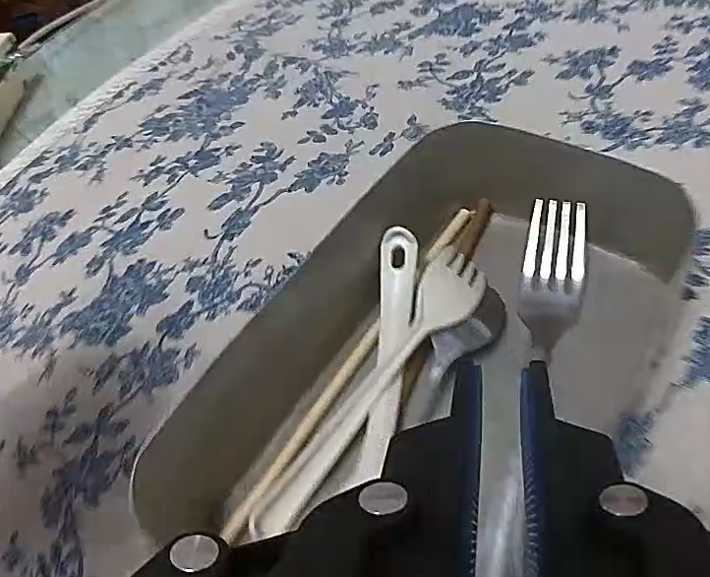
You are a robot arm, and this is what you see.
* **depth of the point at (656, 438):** 0.198 meters
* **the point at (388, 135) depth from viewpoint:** 0.344 meters
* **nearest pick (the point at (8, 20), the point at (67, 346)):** the point at (67, 346)
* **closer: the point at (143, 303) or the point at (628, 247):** the point at (628, 247)
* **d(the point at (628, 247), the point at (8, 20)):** 1.236 meters
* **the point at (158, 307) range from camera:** 0.307 meters
